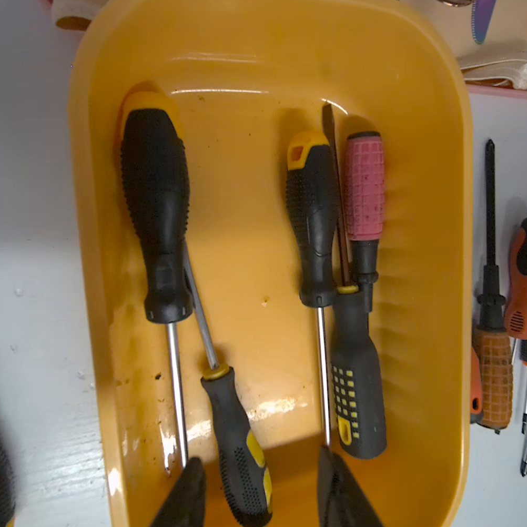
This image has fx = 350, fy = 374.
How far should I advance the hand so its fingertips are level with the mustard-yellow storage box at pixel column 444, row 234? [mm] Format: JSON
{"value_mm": 95}
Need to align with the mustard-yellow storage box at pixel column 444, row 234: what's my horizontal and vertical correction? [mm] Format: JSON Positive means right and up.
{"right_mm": 86, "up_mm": 26}
